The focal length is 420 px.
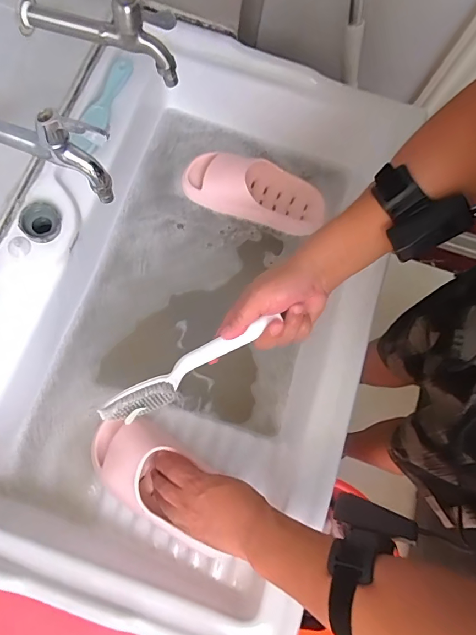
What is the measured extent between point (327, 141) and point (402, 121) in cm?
12.1

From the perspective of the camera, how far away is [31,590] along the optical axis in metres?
0.427

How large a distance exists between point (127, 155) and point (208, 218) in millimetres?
191

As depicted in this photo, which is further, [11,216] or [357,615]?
[11,216]

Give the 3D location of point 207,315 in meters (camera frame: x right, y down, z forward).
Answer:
(-0.053, -0.002, 0.653)

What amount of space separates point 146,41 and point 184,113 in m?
0.338

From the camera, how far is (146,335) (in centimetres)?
63.4

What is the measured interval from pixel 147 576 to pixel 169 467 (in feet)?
0.444

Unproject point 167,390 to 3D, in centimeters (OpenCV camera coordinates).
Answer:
(-8.6, 8.6, 48.0)

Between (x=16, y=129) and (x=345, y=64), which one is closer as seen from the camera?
(x=16, y=129)

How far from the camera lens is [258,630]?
0.479 meters

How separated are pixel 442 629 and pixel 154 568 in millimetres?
336

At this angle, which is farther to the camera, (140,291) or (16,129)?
(140,291)

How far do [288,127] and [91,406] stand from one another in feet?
1.911

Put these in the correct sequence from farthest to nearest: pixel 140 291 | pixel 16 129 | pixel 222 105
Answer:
pixel 222 105, pixel 140 291, pixel 16 129

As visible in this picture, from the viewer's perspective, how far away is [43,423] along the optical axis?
56.3 cm

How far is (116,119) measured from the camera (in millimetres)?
626

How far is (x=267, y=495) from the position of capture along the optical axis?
52.2 cm

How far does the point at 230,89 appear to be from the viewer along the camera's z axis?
726 mm

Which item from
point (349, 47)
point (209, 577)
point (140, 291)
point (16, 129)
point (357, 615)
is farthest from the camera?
point (349, 47)

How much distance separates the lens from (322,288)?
481 millimetres

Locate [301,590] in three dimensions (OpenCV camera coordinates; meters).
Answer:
(0.052, 0.238, 0.364)

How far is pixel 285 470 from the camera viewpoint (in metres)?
0.541
